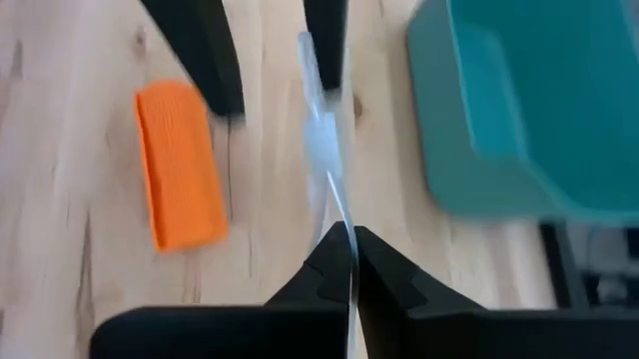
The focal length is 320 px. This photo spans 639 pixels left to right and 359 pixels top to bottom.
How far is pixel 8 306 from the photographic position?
18.0cm

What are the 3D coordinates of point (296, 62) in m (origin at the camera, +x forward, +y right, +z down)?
(0.292, -0.023, -0.107)

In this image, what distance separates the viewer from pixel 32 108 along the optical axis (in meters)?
0.207

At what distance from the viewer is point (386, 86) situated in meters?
0.326

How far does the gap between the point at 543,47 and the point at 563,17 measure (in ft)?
0.106

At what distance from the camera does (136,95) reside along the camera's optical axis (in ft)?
0.648

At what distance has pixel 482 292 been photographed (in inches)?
12.18

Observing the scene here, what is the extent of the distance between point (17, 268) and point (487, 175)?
0.310 m

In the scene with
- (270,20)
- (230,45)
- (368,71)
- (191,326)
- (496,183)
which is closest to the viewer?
(191,326)

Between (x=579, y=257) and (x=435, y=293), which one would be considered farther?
(x=579, y=257)

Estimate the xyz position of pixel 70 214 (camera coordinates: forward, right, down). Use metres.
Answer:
(0.201, -0.157, 0.022)

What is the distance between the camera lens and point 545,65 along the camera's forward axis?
36.2 centimetres

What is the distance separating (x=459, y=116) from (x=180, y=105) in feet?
0.679

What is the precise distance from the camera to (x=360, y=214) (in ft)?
0.918

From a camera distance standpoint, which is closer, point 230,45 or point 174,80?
point 230,45

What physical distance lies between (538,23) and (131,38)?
41.0 cm

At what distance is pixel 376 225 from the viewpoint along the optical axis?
28.3 centimetres

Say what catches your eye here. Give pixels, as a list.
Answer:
- clear plastic film (321, 150)
